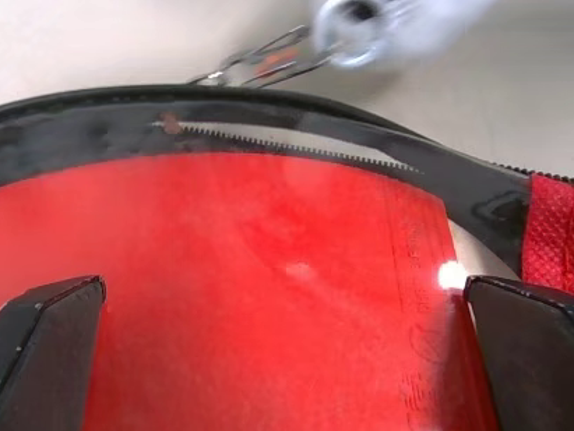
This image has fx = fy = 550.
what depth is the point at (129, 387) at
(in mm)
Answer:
About 93 millimetres
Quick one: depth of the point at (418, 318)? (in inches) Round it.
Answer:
About 4 inches
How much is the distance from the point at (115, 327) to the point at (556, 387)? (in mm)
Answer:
About 73 millimetres
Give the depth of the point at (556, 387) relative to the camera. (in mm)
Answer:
About 76 millimetres
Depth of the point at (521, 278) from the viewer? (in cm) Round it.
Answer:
About 12 centimetres
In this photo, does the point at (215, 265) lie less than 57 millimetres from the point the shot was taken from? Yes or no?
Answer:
No
